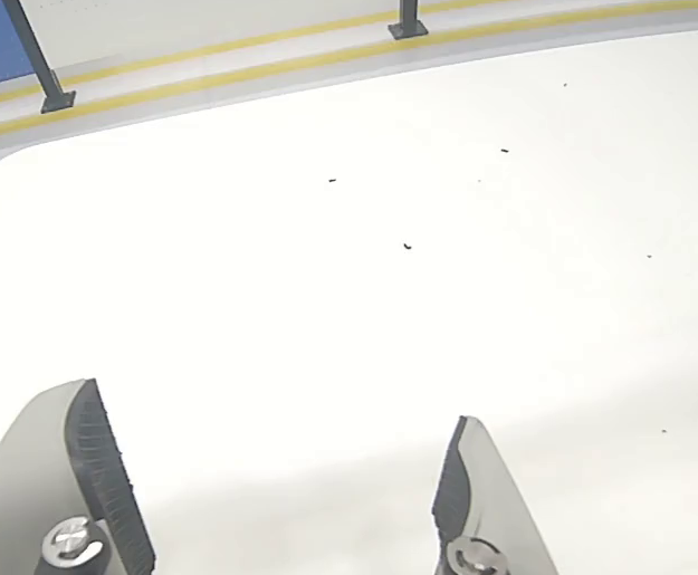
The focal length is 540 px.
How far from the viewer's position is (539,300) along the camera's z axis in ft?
0.864

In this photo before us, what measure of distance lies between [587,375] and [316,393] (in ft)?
0.366

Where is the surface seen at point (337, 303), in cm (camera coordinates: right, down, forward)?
(-0.5, 0.8, 26.5)

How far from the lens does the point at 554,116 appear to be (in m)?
0.380

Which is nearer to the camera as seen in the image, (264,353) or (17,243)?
(264,353)

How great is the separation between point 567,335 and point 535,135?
6.40 inches

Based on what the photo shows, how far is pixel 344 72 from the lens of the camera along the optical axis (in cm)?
217.6

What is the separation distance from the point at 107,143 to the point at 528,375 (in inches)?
12.74

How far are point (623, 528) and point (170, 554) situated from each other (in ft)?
0.510

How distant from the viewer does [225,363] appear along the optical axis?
0.238 m

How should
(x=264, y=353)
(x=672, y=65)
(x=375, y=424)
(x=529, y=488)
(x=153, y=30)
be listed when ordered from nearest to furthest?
(x=529, y=488), (x=375, y=424), (x=264, y=353), (x=672, y=65), (x=153, y=30)

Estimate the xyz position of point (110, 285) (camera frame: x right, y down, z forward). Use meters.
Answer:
(-0.127, -0.003, 0.279)

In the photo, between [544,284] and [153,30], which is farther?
[153,30]

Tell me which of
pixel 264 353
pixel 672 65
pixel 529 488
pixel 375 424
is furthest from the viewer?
pixel 672 65

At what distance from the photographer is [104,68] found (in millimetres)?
2314

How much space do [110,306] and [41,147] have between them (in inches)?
7.65

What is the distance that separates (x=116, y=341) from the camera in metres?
0.250

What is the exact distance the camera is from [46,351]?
245 millimetres

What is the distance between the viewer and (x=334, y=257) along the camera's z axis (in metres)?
0.289

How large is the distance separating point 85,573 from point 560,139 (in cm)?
35.8

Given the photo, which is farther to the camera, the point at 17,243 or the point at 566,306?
the point at 17,243

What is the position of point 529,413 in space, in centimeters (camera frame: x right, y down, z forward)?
(7.1, 4.9, 21.4)

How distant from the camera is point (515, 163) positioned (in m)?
0.345
